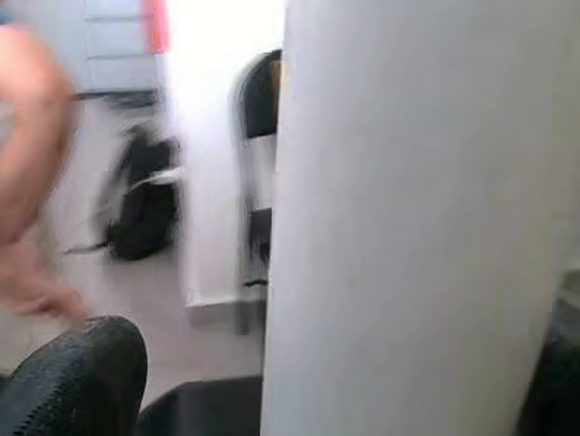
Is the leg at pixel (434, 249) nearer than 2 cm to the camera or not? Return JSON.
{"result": false}
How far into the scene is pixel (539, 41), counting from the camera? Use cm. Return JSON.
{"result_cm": 5.5}
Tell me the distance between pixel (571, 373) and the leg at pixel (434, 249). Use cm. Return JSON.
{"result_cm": 3.0}
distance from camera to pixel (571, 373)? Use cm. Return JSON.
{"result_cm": 7.4}
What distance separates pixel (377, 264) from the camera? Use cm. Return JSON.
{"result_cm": 6.2}
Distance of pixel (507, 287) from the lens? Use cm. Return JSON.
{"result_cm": 6.4}
